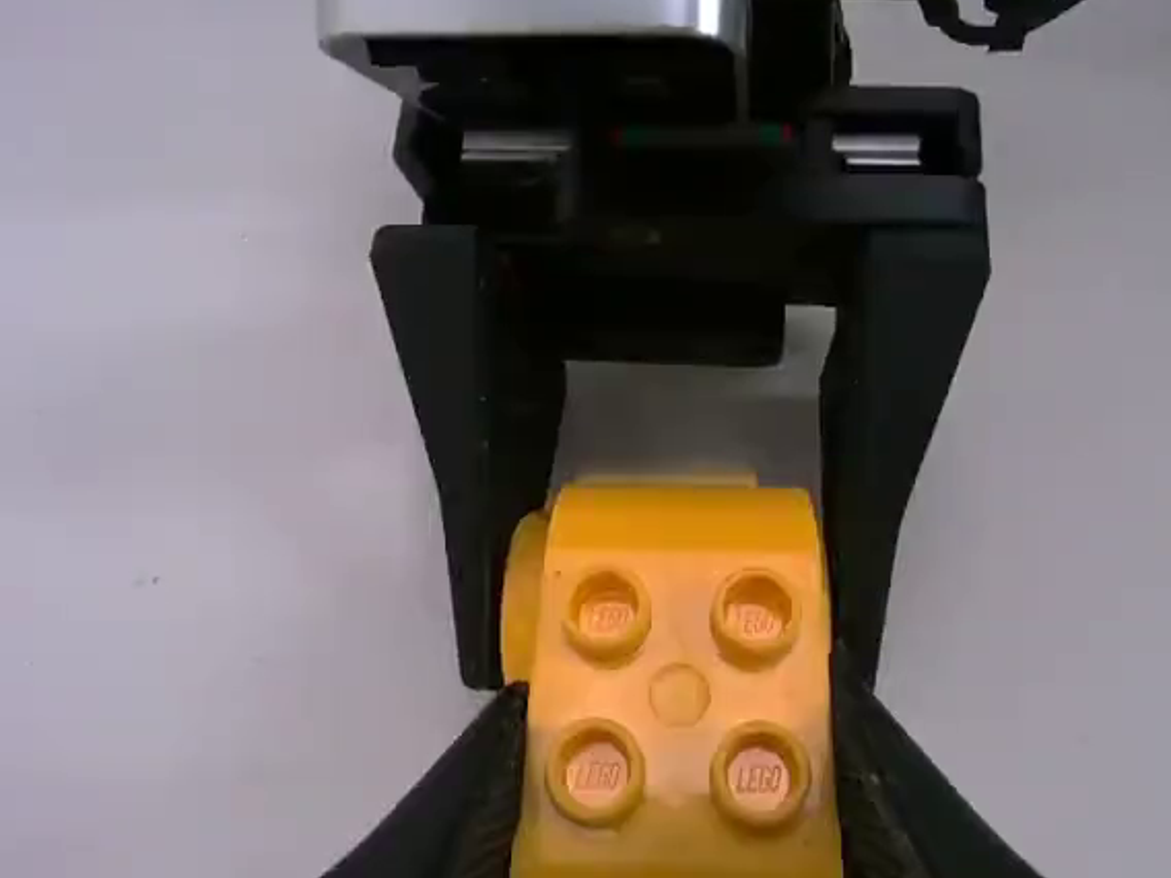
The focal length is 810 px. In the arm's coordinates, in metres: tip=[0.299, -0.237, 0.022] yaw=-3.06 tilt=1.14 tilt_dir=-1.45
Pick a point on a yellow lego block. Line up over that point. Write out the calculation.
Yellow lego block: at (683, 833)
Going straight down, the gripper lands at: (681, 722)
Error right in the image: about 0.002 m
Error up in the image: about -0.015 m
Image right, in the arm's axes = (cos(yaw), sin(yaw)) = (cos(-3.06), sin(-3.06)) = (-0.997, -0.082)
Image up, in the arm's axes = (-sin(yaw), cos(yaw)) = (0.082, -0.997)
Move = error right * image right + error up * image up = 0.002 * (-0.997, -0.082) + (-0.015) * (0.082, -0.997) = (-0.003, 0.015) m
Goal = tip + move = (0.299, -0.237) + (-0.003, 0.015) = (0.296, -0.222) m
Distance to move = sqrt((-0.003)^2 + 0.015^2) = 0.015 m
Lined up to begin with (within 0.02 m)? 0.015 < 0.02, so yes
